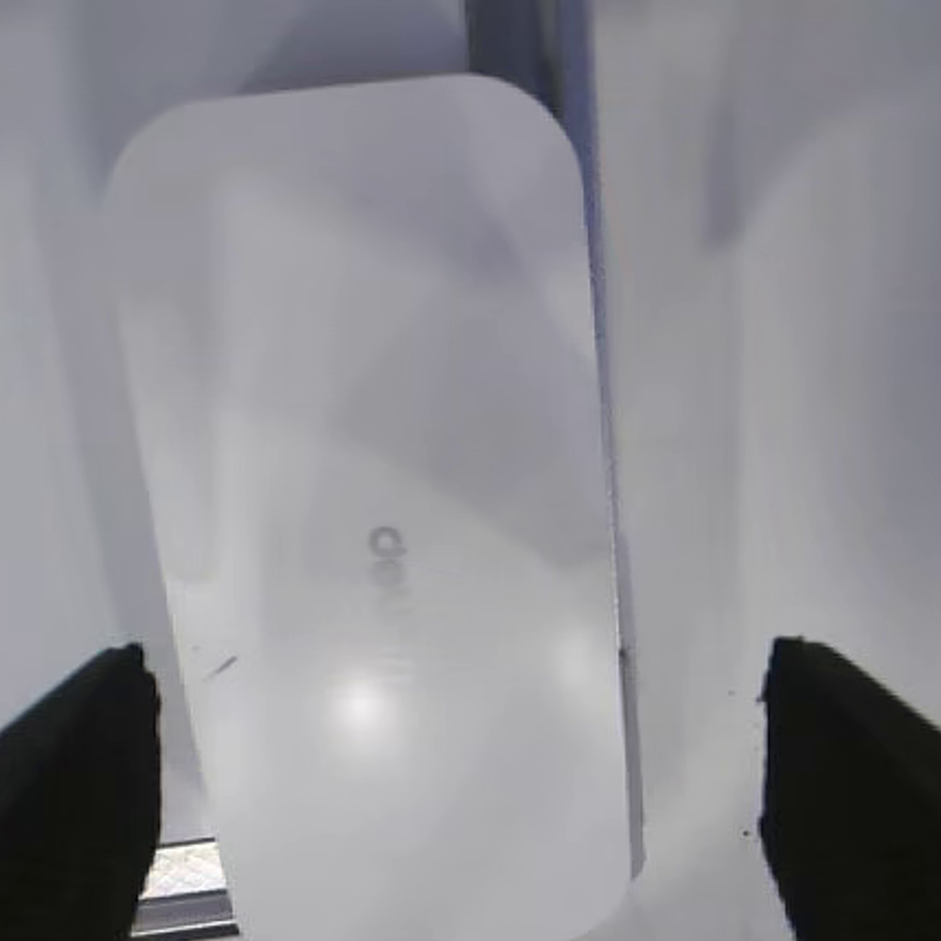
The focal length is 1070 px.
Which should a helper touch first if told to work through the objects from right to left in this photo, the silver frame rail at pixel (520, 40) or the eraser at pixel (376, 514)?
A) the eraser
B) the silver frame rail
B
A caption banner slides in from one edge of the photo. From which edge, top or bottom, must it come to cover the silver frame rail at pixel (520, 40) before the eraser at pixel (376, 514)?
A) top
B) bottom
A
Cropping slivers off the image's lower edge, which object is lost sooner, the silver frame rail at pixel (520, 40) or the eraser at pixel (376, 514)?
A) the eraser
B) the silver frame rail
A
